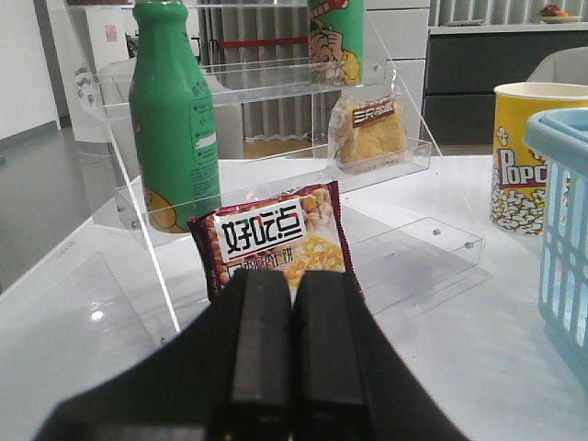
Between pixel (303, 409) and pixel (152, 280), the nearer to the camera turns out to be pixel (303, 409).
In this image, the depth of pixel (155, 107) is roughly 34 centimetres.
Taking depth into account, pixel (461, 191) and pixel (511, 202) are 16 centimetres apart.
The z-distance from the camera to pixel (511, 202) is 57 centimetres.
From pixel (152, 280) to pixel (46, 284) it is 12 centimetres.
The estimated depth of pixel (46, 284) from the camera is 50 centimetres.
